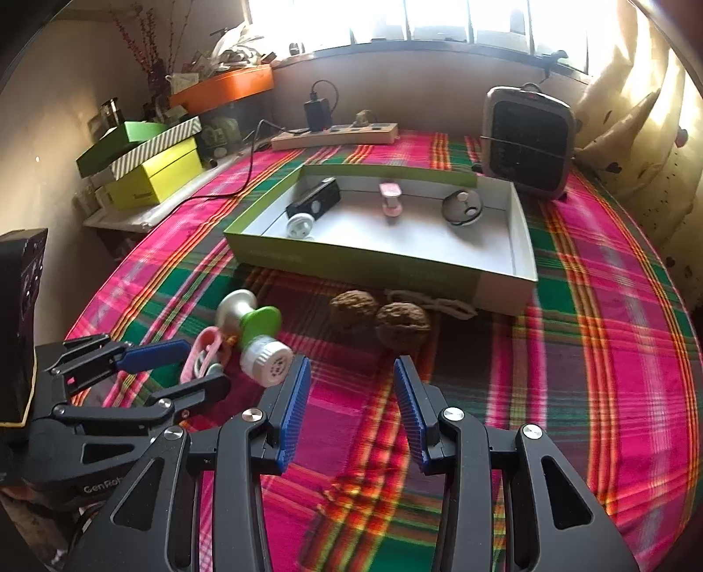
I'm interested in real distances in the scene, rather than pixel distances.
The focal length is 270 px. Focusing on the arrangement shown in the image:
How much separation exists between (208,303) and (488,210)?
282 mm

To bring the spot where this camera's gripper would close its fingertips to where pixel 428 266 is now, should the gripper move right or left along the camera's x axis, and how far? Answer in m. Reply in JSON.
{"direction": "right", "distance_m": 0.047}

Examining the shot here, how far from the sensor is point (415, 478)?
0.108 metres

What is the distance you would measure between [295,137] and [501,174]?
395 millimetres

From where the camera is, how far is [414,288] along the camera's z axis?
177mm

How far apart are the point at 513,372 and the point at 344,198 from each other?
0.240m

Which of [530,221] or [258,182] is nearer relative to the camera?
[530,221]

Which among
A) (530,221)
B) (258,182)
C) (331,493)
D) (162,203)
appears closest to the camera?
(331,493)

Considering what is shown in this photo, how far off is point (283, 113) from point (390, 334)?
0.727m

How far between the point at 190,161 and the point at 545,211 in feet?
2.125

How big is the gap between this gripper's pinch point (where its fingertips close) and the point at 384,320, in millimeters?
35

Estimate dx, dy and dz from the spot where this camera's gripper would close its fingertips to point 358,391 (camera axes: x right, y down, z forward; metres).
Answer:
(0.004, 0.017, 0.016)

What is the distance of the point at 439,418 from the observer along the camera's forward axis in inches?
3.03

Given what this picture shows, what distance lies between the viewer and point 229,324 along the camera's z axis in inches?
6.20

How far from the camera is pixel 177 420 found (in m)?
0.106

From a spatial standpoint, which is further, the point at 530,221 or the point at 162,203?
the point at 162,203

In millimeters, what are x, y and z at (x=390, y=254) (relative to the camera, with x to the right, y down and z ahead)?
(26, -25, 163)

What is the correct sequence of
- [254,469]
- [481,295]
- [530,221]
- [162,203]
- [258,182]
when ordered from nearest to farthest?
1. [254,469]
2. [481,295]
3. [530,221]
4. [258,182]
5. [162,203]

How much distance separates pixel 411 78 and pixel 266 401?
0.650 metres

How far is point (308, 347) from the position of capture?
0.170m

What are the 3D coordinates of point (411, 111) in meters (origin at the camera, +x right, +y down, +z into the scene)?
(0.141, -0.418, 0.504)

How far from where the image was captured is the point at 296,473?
11.6cm

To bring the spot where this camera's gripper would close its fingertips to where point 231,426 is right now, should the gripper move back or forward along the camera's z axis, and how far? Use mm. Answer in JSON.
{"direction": "back", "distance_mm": 59}

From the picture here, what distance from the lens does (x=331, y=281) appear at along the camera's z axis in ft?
0.672

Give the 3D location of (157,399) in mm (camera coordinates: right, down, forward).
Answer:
(-96, 52, 104)

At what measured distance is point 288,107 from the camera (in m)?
0.591

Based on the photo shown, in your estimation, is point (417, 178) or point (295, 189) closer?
point (417, 178)
